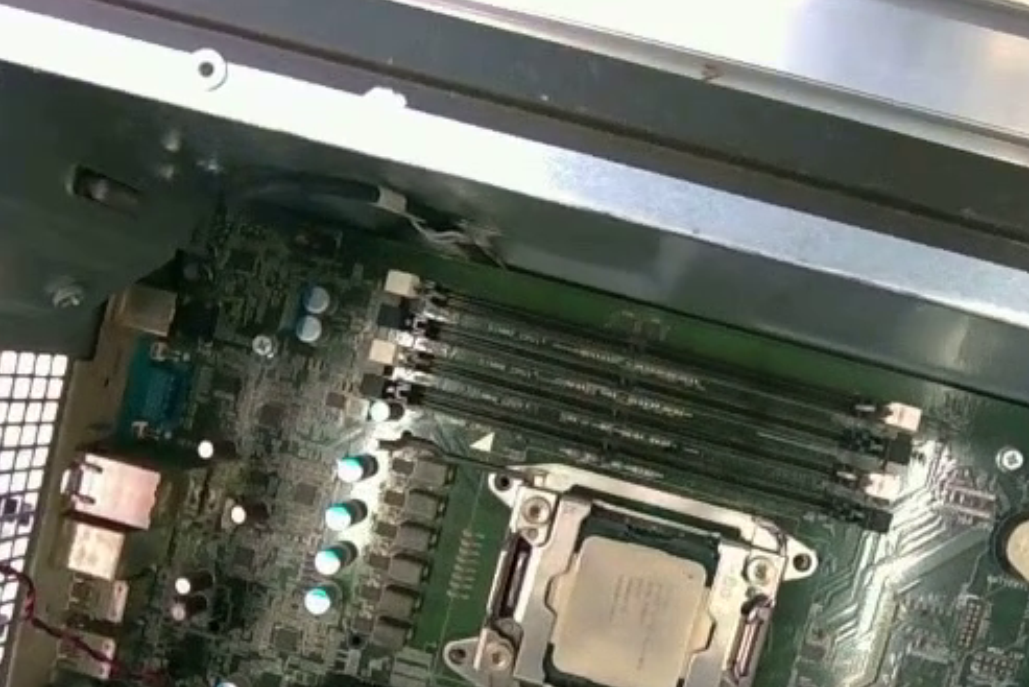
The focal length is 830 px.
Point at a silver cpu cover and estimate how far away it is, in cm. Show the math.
Position in the image: (631, 591)
Edge pixels: (497, 574), (763, 644)
Span in pixels = √((763 − 497)² + (644 − 574)²) = 275 px
Physical span ≈ 8.3 cm
Distance from the camera = focal length × physical span ÷ span in pixels = 830 × 8.3 ÷ 275 = 25.1 cm
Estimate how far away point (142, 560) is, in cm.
24.4
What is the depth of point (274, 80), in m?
0.10
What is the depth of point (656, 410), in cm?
25.0
